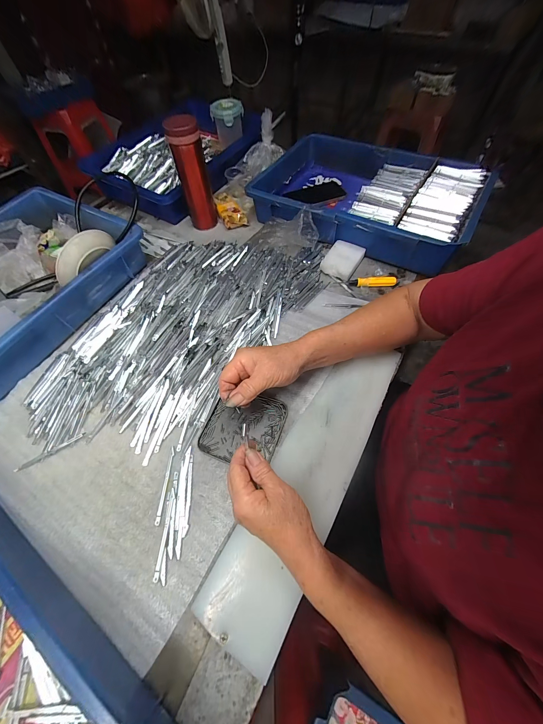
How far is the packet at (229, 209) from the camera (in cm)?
60.9
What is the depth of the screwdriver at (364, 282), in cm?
48.6
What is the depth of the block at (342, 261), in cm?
50.7
